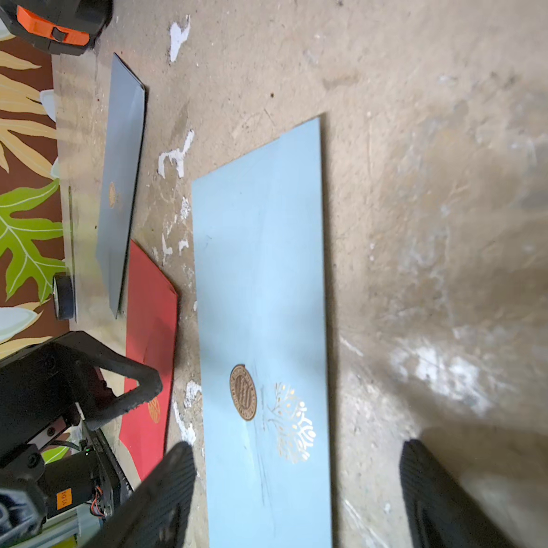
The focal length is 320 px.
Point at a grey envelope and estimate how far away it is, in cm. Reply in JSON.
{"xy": [127, 90], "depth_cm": 27.0}
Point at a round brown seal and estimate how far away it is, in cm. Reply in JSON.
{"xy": [242, 386], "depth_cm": 16.5}
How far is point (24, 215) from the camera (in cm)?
61.6
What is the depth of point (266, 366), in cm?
14.9
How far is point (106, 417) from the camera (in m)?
0.216
